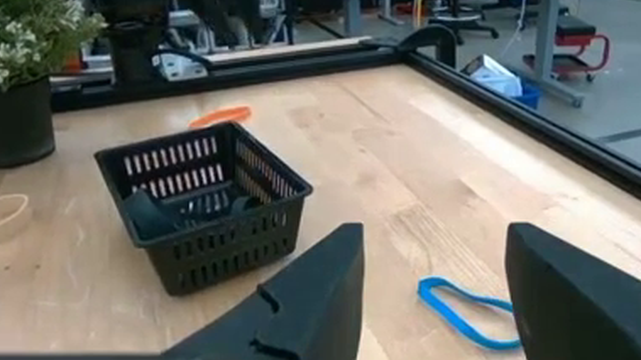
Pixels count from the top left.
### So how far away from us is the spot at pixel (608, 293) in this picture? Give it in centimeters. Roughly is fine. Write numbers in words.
seven centimetres

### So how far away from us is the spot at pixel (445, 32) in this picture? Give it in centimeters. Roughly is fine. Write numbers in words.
eighty centimetres

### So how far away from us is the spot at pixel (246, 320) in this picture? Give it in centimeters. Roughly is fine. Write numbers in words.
seven centimetres

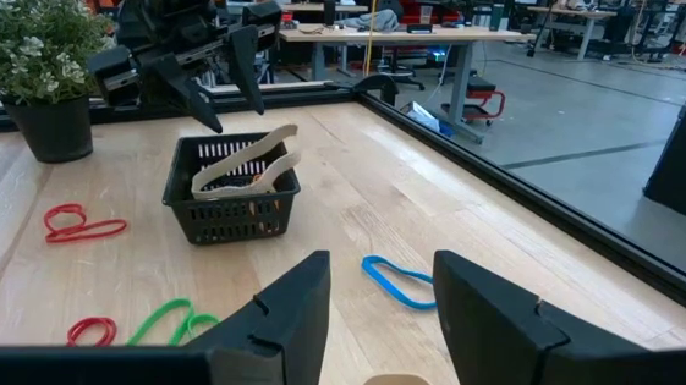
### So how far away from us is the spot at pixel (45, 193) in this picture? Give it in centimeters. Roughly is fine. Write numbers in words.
forty-three centimetres

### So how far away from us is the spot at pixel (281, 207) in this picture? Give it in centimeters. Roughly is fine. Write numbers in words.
thirty-five centimetres

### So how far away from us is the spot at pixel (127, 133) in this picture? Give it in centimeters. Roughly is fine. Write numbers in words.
sixty centimetres

